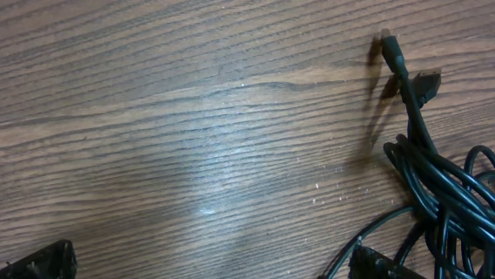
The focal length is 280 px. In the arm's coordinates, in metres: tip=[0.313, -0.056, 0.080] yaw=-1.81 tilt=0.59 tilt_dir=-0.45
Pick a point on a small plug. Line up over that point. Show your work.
Small plug: at (426, 82)
Spot straight below the gripper: (196, 226)
Offset right in the image ≈ 0.162 m
Offset up in the image ≈ 0.101 m
Image right, in the arm's axes = (cos(yaw), sin(yaw)) = (cos(-1.81), sin(-1.81)) = (-0.237, -0.972)
Image up, in the arm's axes = (-sin(yaw), cos(yaw)) = (0.972, -0.237)
Move = offset right × image right + offset up × image up = 0.162 × (-0.237, -0.972) + 0.101 × (0.972, -0.237) = (0.060, -0.181) m
New position = tip + move = (0.313, -0.056) + (0.060, -0.181) = (0.373, -0.237) m
Distance to move = √(0.060² + (-0.181)²) = 0.191 m
Already lined up (within 0.02 m)? 0.191 ≥ 0.02, so no
